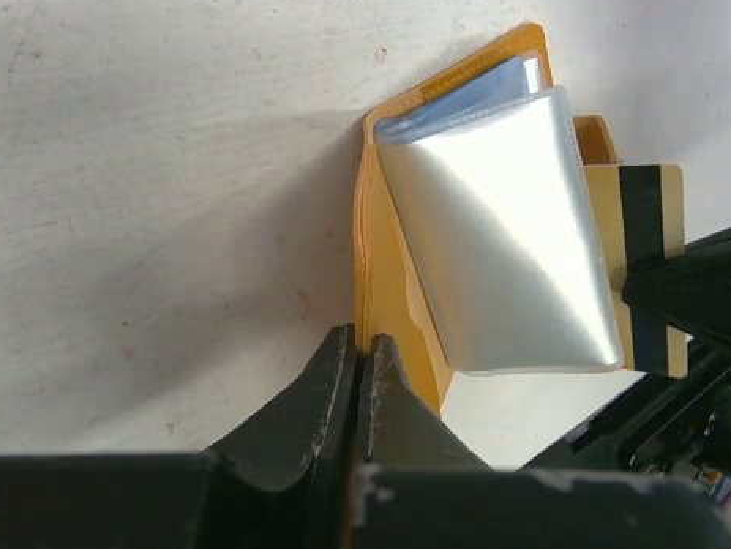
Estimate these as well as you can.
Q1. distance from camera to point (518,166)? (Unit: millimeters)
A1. around 174mm

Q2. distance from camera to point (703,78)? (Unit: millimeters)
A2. around 289mm

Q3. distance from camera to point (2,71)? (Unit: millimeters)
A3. around 129mm

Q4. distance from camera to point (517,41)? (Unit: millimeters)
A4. around 210mm

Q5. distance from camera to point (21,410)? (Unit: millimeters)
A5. around 149mm

